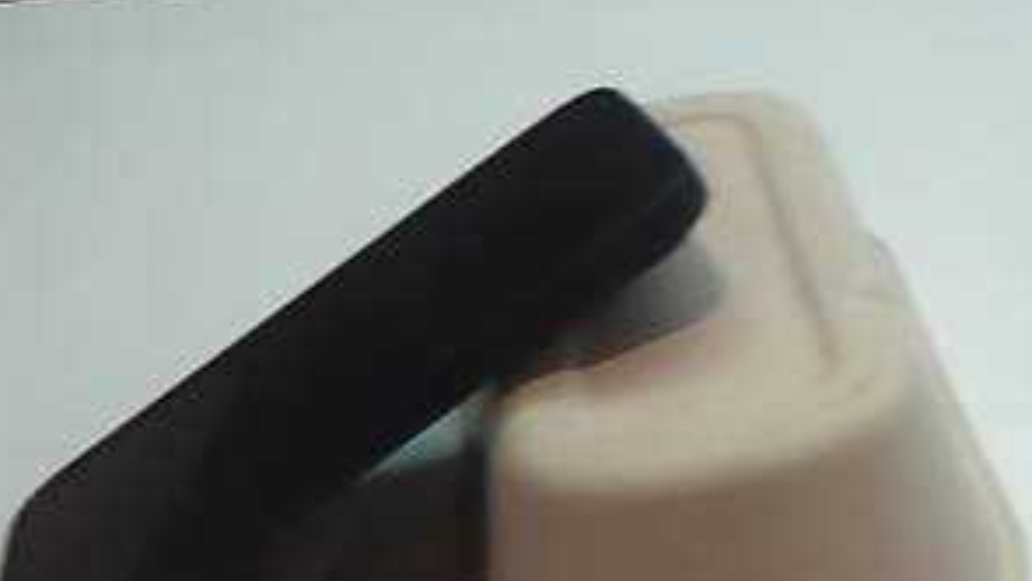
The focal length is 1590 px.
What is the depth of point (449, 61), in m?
0.58
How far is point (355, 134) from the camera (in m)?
0.54
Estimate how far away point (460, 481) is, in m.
0.37
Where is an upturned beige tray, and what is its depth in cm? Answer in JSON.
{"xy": [764, 495], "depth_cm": 27.8}
